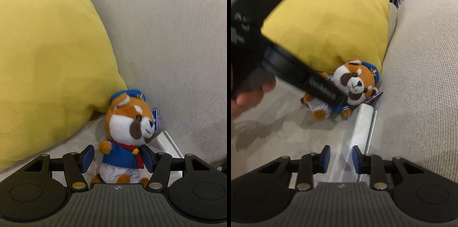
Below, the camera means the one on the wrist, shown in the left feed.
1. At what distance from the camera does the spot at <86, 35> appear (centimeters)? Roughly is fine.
13
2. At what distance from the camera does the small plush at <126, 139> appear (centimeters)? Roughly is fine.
12
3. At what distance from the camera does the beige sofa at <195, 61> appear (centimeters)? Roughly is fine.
12
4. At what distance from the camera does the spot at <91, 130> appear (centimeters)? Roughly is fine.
17
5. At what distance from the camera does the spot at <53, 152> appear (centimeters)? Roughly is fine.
15
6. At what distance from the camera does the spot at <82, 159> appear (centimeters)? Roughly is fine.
10
